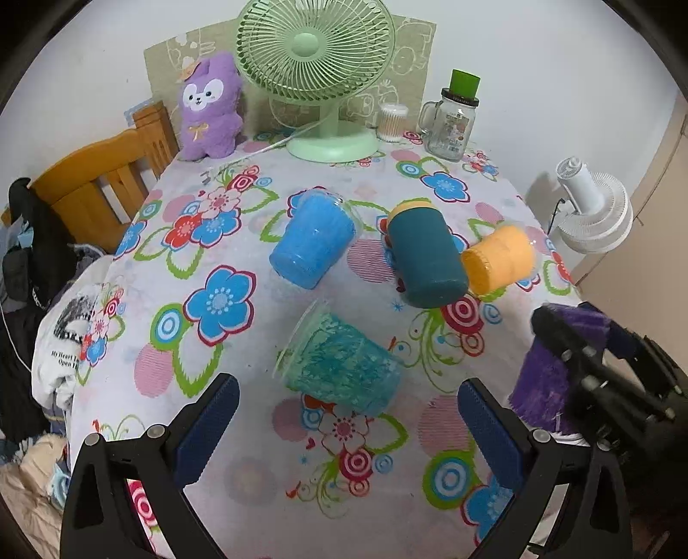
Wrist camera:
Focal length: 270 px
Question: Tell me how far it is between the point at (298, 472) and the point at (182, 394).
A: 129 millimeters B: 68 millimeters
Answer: A

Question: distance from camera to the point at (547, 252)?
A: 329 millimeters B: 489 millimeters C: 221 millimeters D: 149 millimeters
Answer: A

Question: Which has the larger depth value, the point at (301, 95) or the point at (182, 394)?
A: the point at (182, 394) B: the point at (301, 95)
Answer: B

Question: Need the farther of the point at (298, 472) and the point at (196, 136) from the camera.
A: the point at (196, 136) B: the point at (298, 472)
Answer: A

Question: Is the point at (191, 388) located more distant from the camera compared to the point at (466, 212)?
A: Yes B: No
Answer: B

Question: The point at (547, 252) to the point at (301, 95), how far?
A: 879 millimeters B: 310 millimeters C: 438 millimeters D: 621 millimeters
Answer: C

